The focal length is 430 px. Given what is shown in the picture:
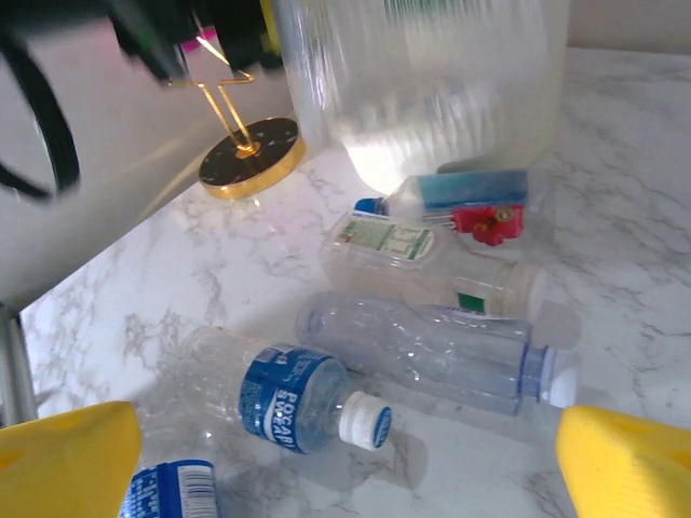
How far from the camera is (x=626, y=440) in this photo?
7.3cm

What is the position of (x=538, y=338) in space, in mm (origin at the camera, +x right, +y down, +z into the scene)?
(131, 51, 287)

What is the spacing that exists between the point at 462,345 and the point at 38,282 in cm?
61.3

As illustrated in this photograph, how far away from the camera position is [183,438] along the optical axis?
329 millimetres

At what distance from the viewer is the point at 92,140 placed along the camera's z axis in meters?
0.56

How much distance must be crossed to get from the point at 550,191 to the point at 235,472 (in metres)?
0.34

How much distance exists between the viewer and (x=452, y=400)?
0.874 feet

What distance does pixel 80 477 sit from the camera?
7.4 centimetres

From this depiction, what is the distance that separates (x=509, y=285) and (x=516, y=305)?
14mm

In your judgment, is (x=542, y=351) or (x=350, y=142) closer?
(x=542, y=351)

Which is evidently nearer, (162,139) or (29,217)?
(29,217)

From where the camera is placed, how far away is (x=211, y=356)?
0.30 meters

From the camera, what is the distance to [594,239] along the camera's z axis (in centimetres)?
32.4

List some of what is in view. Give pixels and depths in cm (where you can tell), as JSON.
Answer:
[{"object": "plain clear bottle", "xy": [432, 351]}, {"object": "blue-labelled bottle", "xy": [292, 399], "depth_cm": 24.8}, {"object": "red flower", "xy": [491, 223], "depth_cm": 31.8}]

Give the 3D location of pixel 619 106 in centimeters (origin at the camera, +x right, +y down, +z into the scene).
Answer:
(26.8, -15.3, 41.2)

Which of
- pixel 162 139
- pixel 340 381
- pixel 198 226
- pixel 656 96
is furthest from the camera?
pixel 162 139

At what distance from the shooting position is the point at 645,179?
1.129 feet

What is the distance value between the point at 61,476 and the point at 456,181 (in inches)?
12.43
